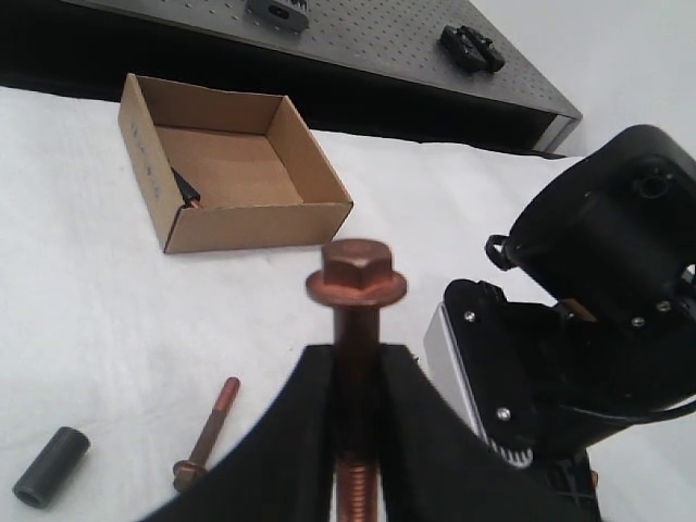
Guess how far the bolt seen at 356,285 is from the lens.
A. 6.6 cm
B. 10.0 cm
=> B. 10.0 cm
depth check: the spot at 442,99 vs the spot at 667,208, which is farther
A. the spot at 442,99
B. the spot at 667,208
=> A. the spot at 442,99
How much distance lies between the spot at 504,307 and the bolt seen at 356,285, point to point?
A. 4.1 cm
B. 38.5 cm
C. 18.2 cm
D. 8.6 cm
=> C. 18.2 cm
Which one is deeper in the image, the spot at 504,307 or the spot at 173,423?
A. the spot at 173,423
B. the spot at 504,307
=> A. the spot at 173,423
